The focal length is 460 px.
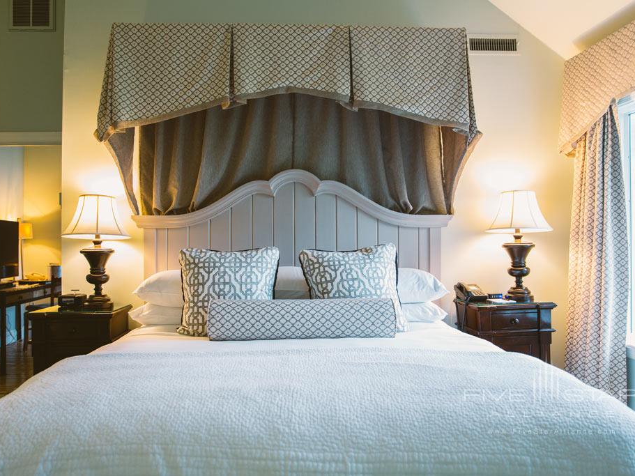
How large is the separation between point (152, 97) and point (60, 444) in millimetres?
1967

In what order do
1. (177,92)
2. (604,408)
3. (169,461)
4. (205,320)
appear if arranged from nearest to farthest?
(169,461)
(604,408)
(205,320)
(177,92)

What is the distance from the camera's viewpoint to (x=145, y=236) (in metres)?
2.89

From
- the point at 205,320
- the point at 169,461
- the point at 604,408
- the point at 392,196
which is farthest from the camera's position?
the point at 392,196

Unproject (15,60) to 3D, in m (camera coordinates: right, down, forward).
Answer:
(-2.20, -1.29, 3.29)

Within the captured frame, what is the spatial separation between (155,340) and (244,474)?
1.16 meters

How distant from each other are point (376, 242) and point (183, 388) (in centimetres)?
188

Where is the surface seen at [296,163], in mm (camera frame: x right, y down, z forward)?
(-137, -482, 2983)

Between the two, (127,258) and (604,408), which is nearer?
(604,408)

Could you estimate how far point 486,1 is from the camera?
10.4 feet

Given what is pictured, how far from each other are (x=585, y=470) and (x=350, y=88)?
6.74ft

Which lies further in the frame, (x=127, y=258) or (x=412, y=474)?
(x=127, y=258)

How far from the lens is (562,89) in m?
3.17

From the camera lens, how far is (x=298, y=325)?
2002 millimetres

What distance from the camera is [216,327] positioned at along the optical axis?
1.98m

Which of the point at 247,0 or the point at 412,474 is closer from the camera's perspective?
the point at 412,474

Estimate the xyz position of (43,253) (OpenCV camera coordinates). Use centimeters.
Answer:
(-340, 19, 562)

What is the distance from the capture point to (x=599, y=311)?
278 cm

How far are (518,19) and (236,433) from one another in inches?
126

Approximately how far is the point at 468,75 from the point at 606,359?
71.3 inches

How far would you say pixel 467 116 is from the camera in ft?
8.61

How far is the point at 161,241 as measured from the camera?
2890 millimetres

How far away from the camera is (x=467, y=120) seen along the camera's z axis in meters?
2.62
